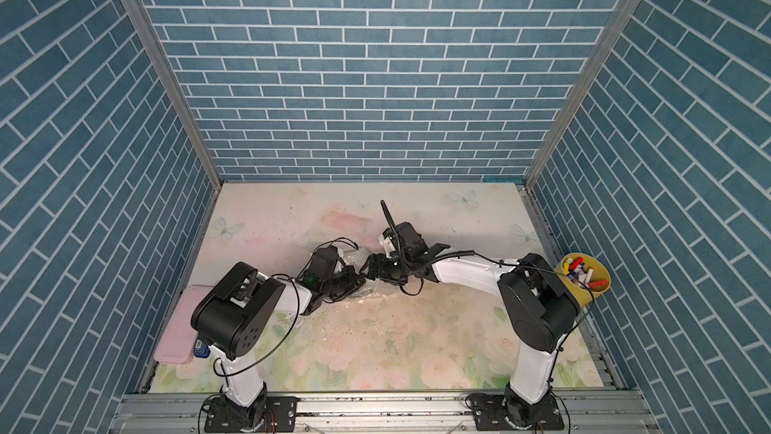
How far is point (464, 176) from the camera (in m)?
1.261
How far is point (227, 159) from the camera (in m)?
1.189
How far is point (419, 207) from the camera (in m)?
1.162
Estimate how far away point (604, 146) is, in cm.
89.3
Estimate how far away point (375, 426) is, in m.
0.744
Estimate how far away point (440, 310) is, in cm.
92.2
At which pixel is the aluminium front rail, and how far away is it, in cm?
(137, 414), 76.1 cm
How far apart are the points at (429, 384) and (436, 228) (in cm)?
48.9
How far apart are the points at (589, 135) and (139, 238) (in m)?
1.264
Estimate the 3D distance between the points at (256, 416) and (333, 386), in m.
0.195
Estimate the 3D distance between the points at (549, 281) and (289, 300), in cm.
45.7
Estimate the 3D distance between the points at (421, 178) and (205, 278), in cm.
82.8
